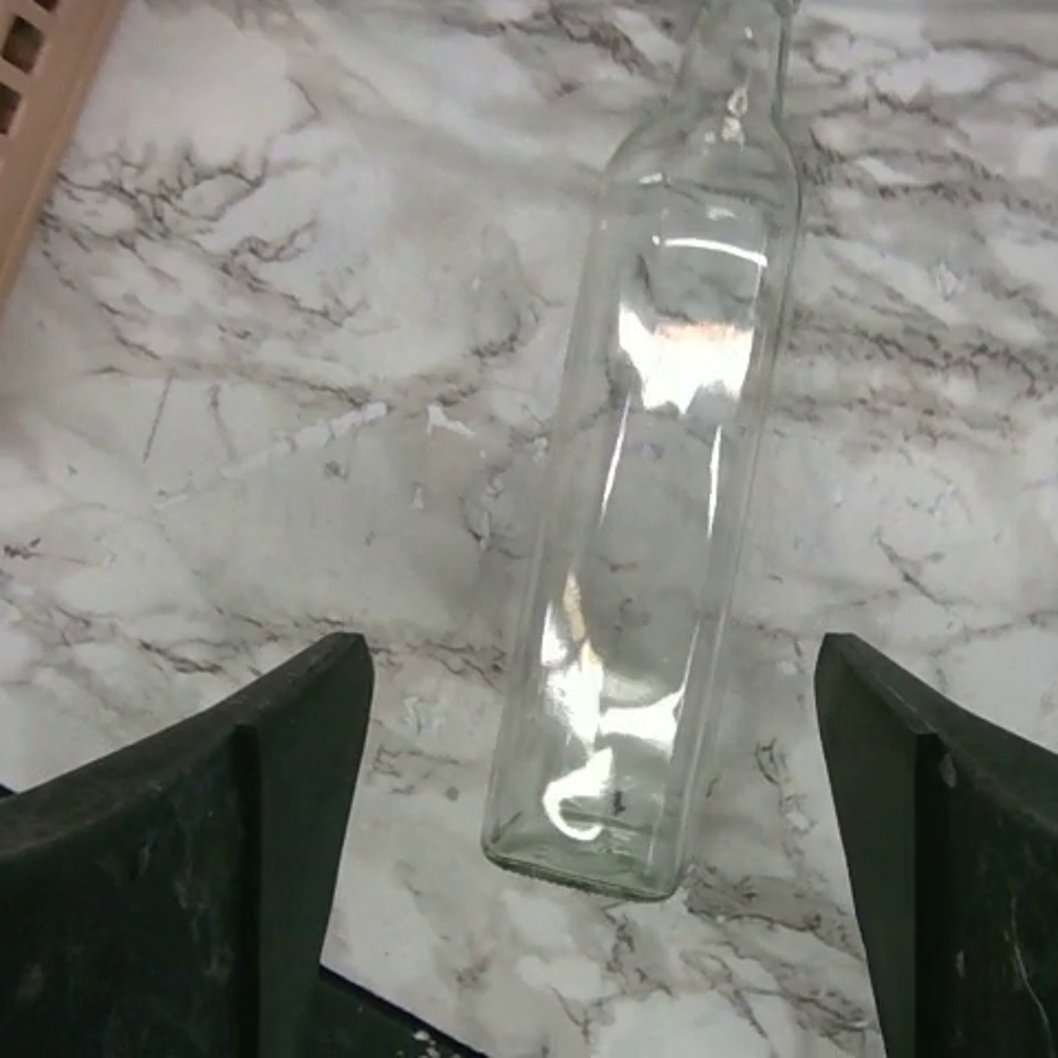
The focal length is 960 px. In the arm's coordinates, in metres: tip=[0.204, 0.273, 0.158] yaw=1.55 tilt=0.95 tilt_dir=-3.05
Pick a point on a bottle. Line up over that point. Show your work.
Bottle: pixel (682, 307)
Where the gripper would land: (690, 629)
Offset right in the image: about -0.001 m
Offset up in the image: about 0.098 m
Image right, in the arm's axes = (cos(yaw), sin(yaw)) = (cos(1.55), sin(1.55)) = (0.021, 1.000)
Image up, in the arm's axes = (-sin(yaw), cos(yaw)) = (-1.000, 0.021)
Move = offset right * image right + offset up * image up = -0.001 * (0.021, 1.000) + 0.098 * (-1.000, 0.021) = (-0.098, 0.001) m
Goal = tip + move = (0.204, 0.273) + (-0.098, 0.001) = (0.106, 0.274) m
Length of the move = sqrt((-0.098)^2 + 0.001^2) = 0.098 m
Lined up already (within 0.02 m)? 0.098 >= 0.02, so no
